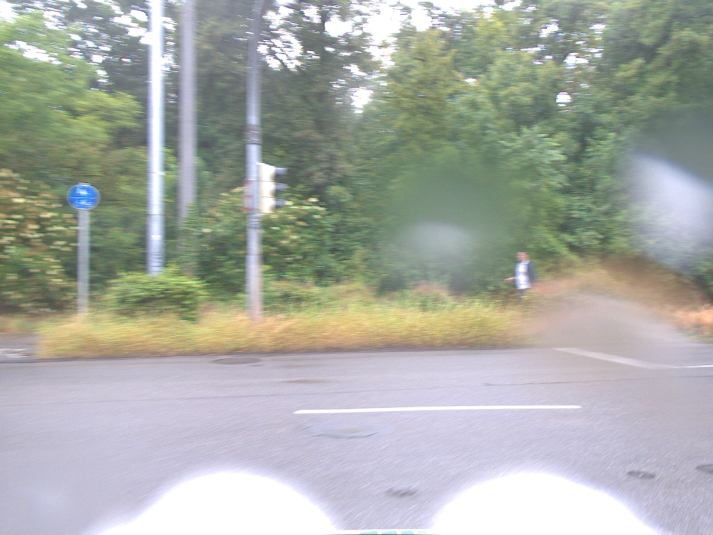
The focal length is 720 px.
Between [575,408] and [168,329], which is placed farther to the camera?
[168,329]

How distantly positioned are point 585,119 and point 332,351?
62.2 feet

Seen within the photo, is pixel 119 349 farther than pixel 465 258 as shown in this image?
No

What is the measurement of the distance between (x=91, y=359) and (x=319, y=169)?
1237 cm

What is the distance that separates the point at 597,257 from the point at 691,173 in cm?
368

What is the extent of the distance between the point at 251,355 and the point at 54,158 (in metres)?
10.4

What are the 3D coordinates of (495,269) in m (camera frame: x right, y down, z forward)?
(4.05, 0.04, 20.79)

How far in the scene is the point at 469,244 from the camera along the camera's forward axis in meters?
19.9

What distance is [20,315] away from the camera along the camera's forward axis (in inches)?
689

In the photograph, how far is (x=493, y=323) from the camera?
533 inches

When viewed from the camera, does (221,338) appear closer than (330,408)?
No

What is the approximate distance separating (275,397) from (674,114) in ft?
57.7

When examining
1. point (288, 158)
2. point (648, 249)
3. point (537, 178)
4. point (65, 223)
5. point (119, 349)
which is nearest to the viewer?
point (119, 349)

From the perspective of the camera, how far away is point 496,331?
13.6 m

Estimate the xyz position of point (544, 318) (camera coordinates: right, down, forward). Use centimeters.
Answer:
(403, 103, 1534)

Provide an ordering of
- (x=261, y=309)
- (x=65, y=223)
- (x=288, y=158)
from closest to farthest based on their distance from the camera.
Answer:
(x=261, y=309), (x=65, y=223), (x=288, y=158)

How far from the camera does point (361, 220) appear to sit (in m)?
23.0

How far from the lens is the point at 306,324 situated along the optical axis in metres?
12.8

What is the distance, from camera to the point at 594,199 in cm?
2369

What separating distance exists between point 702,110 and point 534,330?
11.8m

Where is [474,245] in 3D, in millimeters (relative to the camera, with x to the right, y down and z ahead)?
(3116, -549, 18930)

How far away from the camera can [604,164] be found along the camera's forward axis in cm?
2348

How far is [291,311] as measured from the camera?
43.8ft
